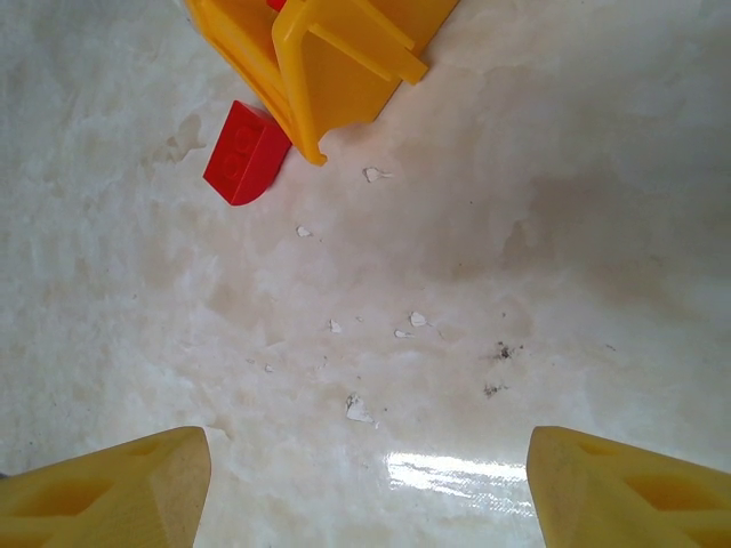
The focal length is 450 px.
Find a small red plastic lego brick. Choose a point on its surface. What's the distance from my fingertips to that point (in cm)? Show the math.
Where the fingertips would meet: at (368, 448), depth ~ 9.3 cm
Small red plastic lego brick: at (249, 151), depth ~ 23.7 cm
Forward = object depth - fingertip depth = 23.7 - 9.3 = 14.4 cm
Right of the fingertips ~ -6.2 cm
Down from the fingertips ~ -10.3 cm
Straight-line distance = sqrt(forward**2 + right**2 + down**2) = sqrt(14.4**2 + (-6.2)**2 + (-10.3)**2) = 18.8 cm
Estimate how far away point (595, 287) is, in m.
0.161
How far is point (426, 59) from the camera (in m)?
0.199
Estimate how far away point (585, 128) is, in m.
0.163
